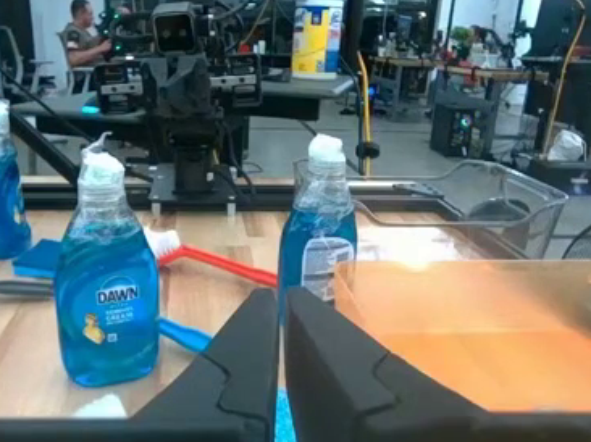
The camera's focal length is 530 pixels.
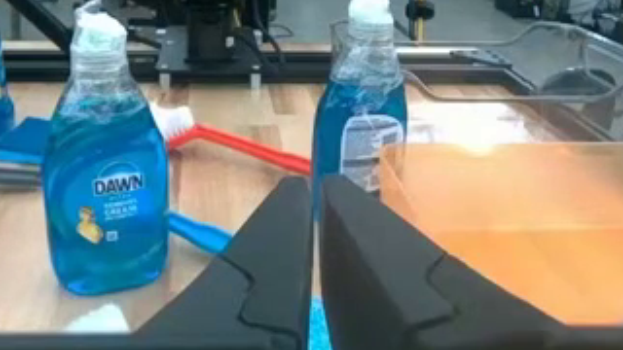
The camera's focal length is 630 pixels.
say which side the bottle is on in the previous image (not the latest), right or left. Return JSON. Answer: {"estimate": "left"}
